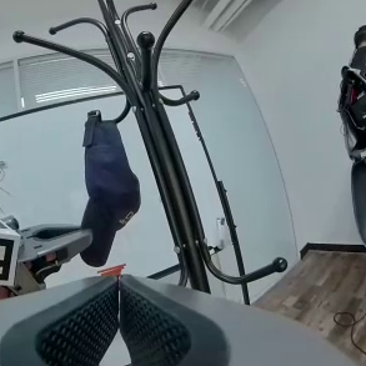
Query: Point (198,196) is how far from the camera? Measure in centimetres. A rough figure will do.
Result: 95 cm
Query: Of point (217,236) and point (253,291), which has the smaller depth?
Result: point (217,236)
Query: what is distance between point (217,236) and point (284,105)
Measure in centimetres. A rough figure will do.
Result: 165 cm
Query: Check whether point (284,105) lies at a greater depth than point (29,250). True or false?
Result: true
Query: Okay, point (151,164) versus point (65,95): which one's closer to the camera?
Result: point (151,164)
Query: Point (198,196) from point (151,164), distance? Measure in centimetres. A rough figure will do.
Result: 67 cm
